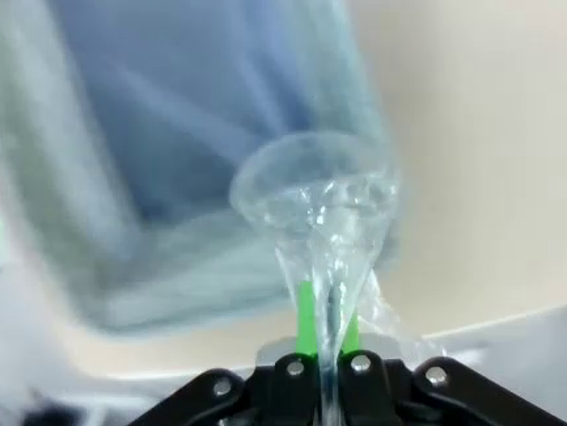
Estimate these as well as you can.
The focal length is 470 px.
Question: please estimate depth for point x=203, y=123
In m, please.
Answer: About 0.324 metres.

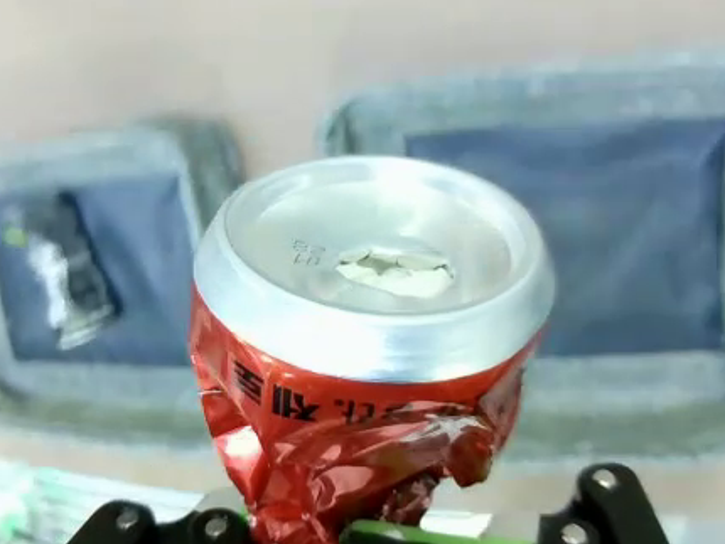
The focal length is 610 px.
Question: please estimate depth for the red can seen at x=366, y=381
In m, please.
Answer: About 0.096 metres.

